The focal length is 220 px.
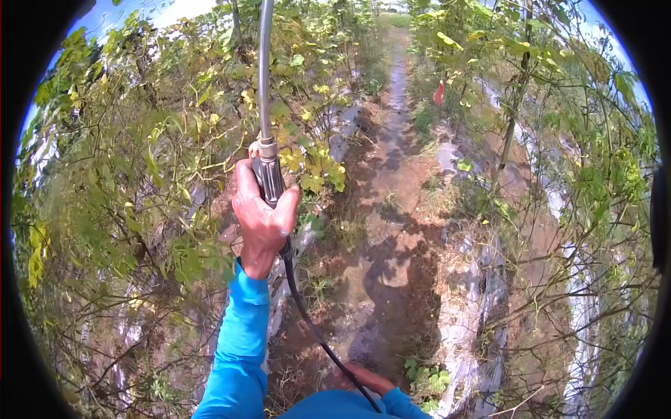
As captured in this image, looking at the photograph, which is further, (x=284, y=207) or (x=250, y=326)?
(x=250, y=326)

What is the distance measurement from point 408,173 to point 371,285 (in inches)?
44.28

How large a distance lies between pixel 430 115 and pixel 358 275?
1986 millimetres

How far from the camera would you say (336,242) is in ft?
4.974

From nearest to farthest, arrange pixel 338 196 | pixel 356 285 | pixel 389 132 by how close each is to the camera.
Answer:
pixel 356 285 → pixel 338 196 → pixel 389 132

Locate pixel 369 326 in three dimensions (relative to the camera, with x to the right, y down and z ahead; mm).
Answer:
(183, 671, 1211)

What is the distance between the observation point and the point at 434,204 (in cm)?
154.4

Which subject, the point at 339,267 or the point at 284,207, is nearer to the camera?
the point at 284,207

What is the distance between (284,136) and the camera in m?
0.980

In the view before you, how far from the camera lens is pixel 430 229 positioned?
1465 mm

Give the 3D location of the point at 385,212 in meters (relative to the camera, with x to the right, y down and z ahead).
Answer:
(0.365, -0.055, 1.709)

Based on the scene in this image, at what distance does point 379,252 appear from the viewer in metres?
1.512

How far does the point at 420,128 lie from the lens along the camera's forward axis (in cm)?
220.1

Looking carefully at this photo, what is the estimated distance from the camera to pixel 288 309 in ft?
3.947

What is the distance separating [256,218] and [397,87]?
4118 mm

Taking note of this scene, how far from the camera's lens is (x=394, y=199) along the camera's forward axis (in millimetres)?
1740

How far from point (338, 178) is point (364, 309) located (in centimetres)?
87.4

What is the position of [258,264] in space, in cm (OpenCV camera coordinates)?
(-10.8, 6.0, 26.6)

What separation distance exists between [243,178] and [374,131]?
251.0cm

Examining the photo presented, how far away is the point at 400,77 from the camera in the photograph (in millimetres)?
3934

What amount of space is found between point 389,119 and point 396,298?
2.356m

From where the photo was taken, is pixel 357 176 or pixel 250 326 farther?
pixel 357 176

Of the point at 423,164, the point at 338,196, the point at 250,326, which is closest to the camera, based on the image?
the point at 250,326
